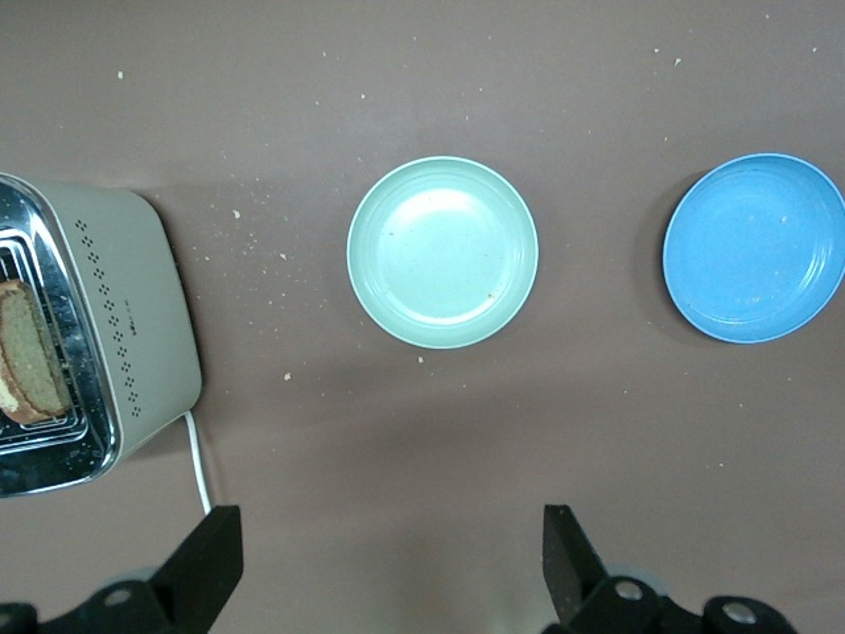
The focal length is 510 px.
Input: How much lateral travel brings the tool tip in line with the mint-green plate near x=442, y=252?
(A) left 0.027 meters
(B) right 0.027 meters
Output: B
Input: In the approach direction, what's the distance between the fingertips and the mint-green plate near x=442, y=252?
(A) 0.393 meters
(B) 0.599 meters
(C) 0.168 meters
(D) 0.257 meters
Output: A
Input: Estimate the left/right move needed to align the gripper with the toaster near x=120, y=318.
(A) right 0.245 meters
(B) left 0.245 meters
Output: B
Input: If the gripper moves 0.63 meters in the direction it points, is it still short of the toaster near x=120, y=318, or not?
(A) No
(B) Yes
Output: A
Input: Wrist camera view: which way, up or down, to aim the gripper at the mint-green plate near x=442, y=252?
(A) down
(B) up
Output: B
